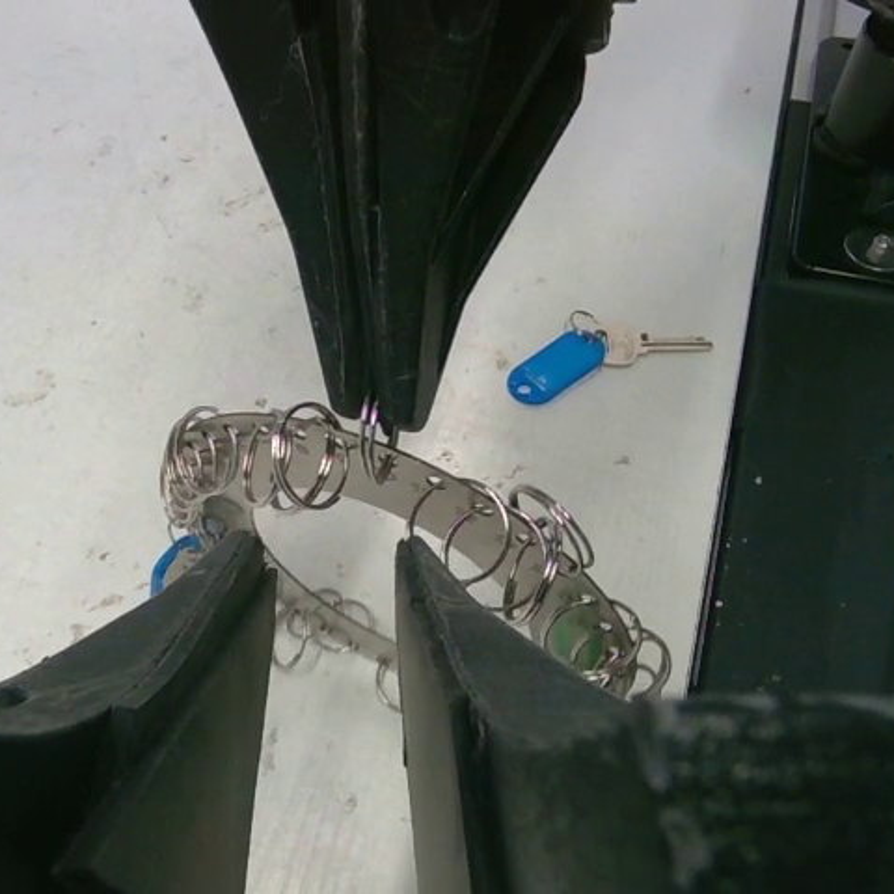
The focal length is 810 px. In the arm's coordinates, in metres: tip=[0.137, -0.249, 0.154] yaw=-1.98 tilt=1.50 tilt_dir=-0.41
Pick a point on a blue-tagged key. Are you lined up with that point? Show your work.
Blue-tagged key: at (570, 358)
Going straight down, the gripper lands at: (378, 762)
Error right in the image ≈ 0.086 m
Error up in the image ≈ 0.167 m
Image right, in the arm's axes = (cos(yaw), sin(yaw)) = (cos(-1.98), sin(-1.98)) = (-0.398, -0.917)
Image up, in the arm's axes = (-sin(yaw), cos(yaw)) = (0.917, -0.398)
Move = error right × image right + error up × image up = 0.086 × (-0.398, -0.917) + 0.167 × (0.917, -0.398) = (0.119, -0.145) m
Target = tip + move = (0.137, -0.249) + (0.119, -0.145) = (0.256, -0.394) m
Distance to move = √(0.119² + (-0.145)²) = 0.188 m
Lined up (within 0.02 m)? 0.188 ≥ 0.02, so no
